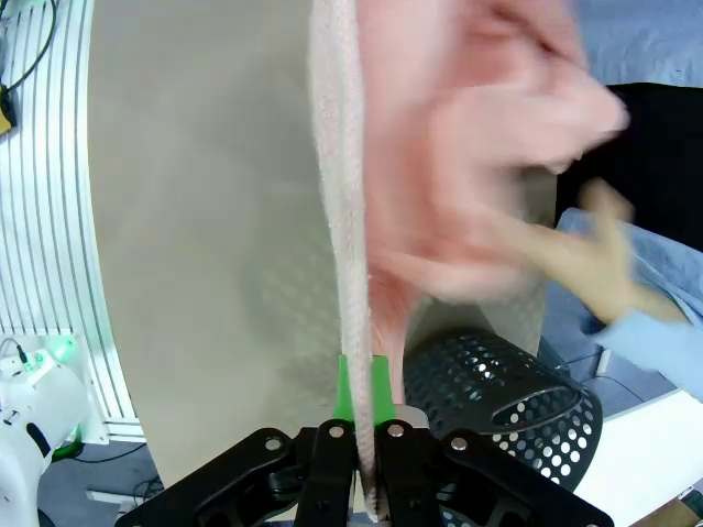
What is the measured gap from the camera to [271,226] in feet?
1.462

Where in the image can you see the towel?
[344,220]

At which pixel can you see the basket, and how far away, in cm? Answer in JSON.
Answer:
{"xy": [505, 384], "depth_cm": 33.9}

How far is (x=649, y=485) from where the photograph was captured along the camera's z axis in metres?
0.802

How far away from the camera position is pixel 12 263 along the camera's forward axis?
20.78 inches

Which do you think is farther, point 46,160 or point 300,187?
point 46,160

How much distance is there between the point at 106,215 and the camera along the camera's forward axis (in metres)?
0.409

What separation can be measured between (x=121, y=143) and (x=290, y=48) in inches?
8.72

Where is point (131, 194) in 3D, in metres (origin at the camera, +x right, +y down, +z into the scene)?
(-0.255, -0.081, 0.409)

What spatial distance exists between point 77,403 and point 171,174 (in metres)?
0.488

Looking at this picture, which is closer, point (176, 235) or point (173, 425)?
point (176, 235)

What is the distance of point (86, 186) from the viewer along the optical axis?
1.725 ft

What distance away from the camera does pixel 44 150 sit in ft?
1.627

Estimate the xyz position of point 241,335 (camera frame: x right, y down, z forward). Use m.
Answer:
(-0.135, 0.088, 0.473)

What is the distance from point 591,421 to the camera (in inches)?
14.85

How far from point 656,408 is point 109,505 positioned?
95.73 inches

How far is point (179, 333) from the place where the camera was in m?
0.460

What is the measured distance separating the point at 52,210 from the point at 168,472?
0.464 metres

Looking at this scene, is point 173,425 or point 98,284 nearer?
point 173,425
